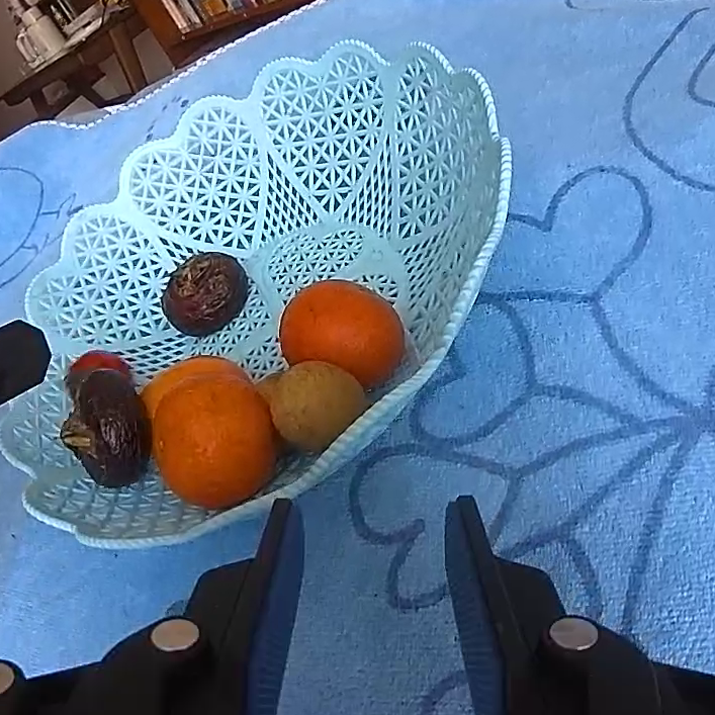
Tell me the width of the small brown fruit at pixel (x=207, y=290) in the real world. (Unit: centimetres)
about 3.8 cm
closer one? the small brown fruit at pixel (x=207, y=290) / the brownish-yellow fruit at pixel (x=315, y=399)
the brownish-yellow fruit
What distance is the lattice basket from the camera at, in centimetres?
about 26.1 cm
